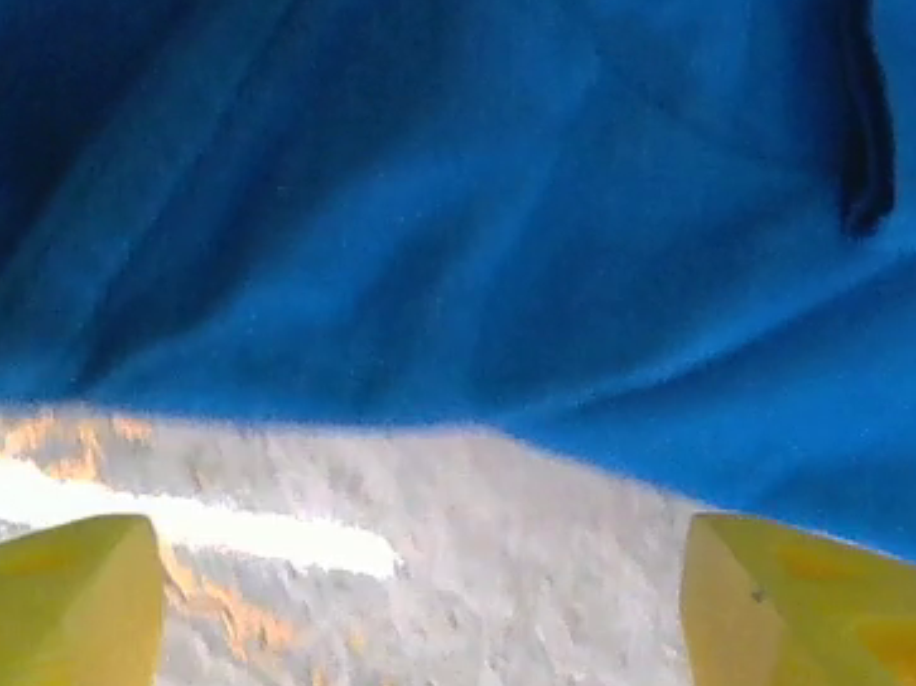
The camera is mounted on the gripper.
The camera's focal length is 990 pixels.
The end effector points straight at the blue cloth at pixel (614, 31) after shifting 0.028 metres right and 0.031 metres up.
Measured from the camera, the blue cloth is 0.144 metres away.
